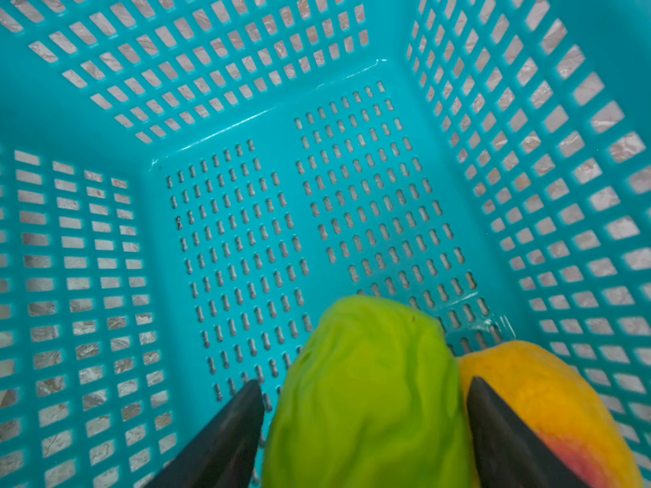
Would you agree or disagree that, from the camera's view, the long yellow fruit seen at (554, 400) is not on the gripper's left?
Agree
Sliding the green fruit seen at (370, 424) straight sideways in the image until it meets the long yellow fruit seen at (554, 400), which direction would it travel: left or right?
Right
